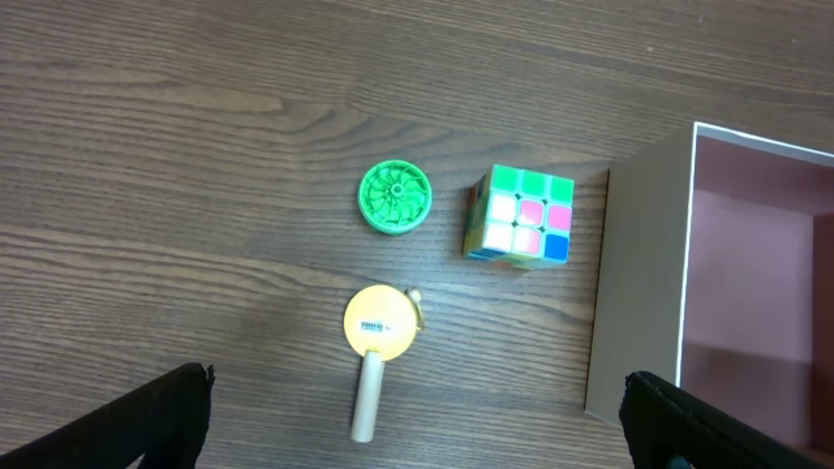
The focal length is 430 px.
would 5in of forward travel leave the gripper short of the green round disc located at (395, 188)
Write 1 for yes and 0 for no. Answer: 1
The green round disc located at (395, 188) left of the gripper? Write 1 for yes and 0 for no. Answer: 1
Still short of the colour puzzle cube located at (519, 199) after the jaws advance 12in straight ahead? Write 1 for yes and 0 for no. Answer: 0
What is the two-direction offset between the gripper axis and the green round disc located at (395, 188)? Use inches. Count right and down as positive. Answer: (-0.6, +1.1)
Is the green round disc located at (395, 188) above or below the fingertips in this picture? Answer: above
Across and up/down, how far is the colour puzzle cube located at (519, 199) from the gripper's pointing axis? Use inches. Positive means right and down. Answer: (+2.5, +1.0)
